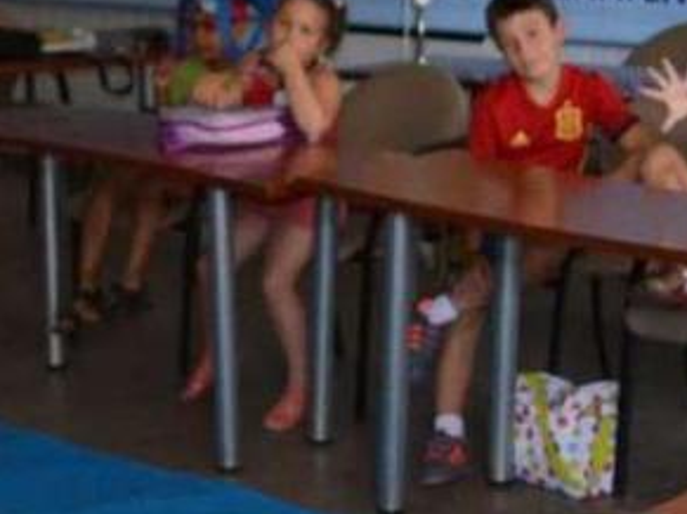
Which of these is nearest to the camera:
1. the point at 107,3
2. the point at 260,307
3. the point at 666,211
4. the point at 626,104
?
the point at 666,211

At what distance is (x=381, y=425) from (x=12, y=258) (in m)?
2.80

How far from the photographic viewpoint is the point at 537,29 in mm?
5256

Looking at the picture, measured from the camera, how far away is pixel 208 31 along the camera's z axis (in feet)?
19.5

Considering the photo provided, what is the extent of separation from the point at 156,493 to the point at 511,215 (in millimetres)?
1008

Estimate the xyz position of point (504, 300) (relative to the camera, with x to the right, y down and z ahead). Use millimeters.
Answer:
(340, 94, 4941)

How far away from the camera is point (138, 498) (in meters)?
4.87

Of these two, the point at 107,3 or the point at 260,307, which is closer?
the point at 260,307

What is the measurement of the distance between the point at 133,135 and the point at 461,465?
1.20m

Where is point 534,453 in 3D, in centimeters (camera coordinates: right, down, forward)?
(41, 43, 503)

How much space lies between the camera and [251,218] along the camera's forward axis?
5.68 m

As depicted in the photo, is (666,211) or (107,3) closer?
(666,211)

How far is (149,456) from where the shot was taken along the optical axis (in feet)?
17.5

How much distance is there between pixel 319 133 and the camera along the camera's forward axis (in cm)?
539

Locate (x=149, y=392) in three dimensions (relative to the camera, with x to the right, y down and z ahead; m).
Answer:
(-0.50, 0.35, 5.85)

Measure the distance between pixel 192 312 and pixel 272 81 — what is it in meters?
0.84

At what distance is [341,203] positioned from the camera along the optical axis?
5.14m

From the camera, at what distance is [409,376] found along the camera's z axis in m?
5.20

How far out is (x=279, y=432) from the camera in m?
5.48

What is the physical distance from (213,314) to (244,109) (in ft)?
1.68

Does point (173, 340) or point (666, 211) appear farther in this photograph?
point (173, 340)

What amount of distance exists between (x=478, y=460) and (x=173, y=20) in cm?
322

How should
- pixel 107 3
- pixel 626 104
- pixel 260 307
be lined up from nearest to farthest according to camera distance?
pixel 626 104 < pixel 260 307 < pixel 107 3
